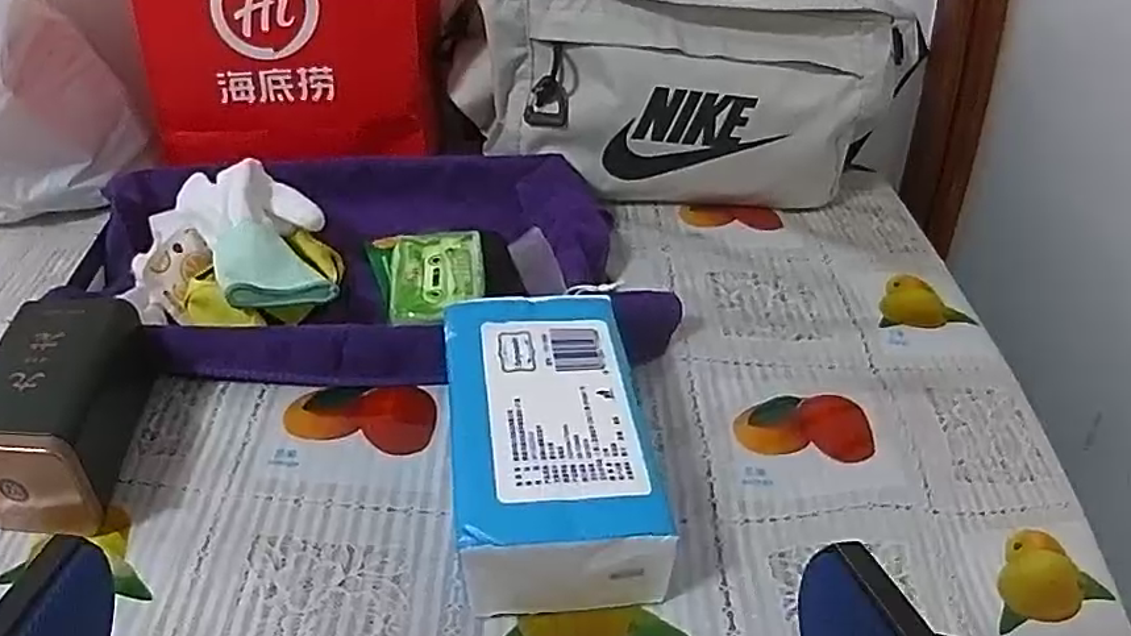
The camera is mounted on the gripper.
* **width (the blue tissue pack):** 0.088 m
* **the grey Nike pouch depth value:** 0.565 m
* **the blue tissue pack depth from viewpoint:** 0.316 m
